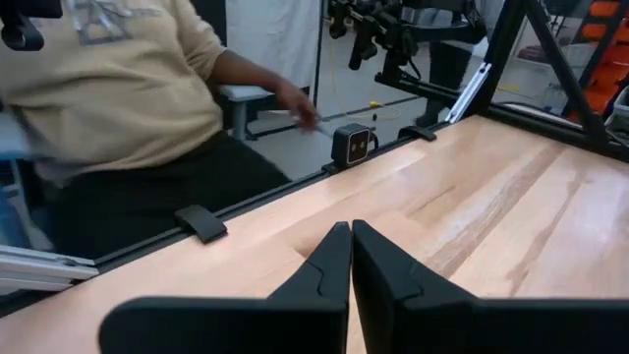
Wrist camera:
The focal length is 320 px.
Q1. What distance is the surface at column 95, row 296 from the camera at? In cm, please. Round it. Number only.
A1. 23

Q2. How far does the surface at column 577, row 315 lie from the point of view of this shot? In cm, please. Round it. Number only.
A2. 3

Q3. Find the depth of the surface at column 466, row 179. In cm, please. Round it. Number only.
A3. 44

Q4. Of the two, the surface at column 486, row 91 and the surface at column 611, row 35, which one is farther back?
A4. surface at column 611, row 35

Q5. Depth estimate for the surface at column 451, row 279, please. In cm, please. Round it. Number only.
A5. 27

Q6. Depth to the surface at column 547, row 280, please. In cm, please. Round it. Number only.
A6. 29

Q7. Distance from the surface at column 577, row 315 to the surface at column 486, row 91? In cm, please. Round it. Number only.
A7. 75

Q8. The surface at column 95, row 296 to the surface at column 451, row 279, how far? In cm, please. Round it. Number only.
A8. 28

